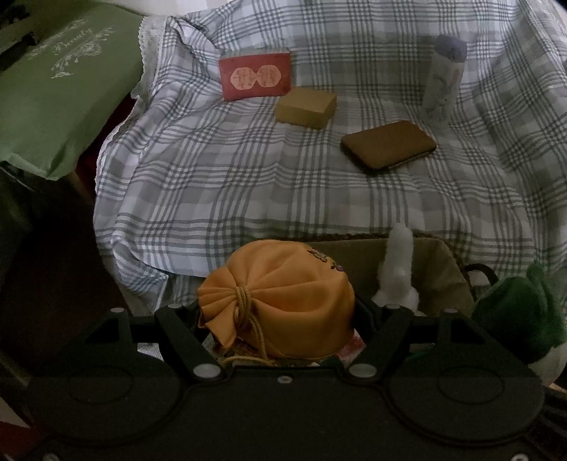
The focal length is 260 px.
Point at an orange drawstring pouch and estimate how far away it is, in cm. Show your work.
Pixel: (283, 301)
Edge pixels: (198, 302), (355, 299)
Span in pixels = sqrt((355 - 198)^2 + (302 - 299)^2) = 157 px
True span: about 7.2 cm
Distance = focal length * true span / span in pixels = 260 * 7.2 / 157 = 11.9 cm
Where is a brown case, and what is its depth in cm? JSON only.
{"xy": [388, 145], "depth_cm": 35.1}
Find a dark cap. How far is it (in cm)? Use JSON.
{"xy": [450, 48], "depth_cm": 29.3}
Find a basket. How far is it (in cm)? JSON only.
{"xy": [450, 269], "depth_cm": 25.0}
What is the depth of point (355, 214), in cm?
29.8
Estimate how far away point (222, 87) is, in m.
0.465
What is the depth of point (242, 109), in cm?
46.4
